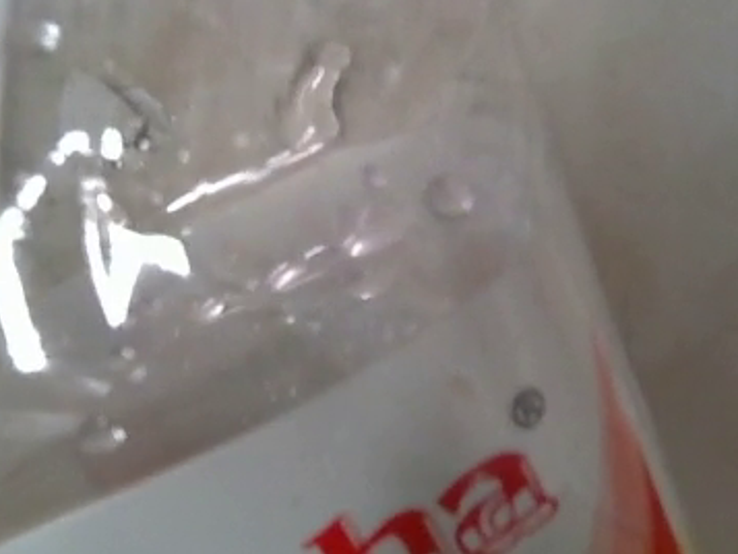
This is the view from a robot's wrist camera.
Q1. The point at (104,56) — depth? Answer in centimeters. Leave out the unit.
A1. 9.3

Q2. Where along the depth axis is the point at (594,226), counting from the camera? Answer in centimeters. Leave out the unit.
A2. 10.2

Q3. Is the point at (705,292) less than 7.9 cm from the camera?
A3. no

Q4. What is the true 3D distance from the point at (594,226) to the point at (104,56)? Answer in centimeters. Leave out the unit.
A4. 6.3

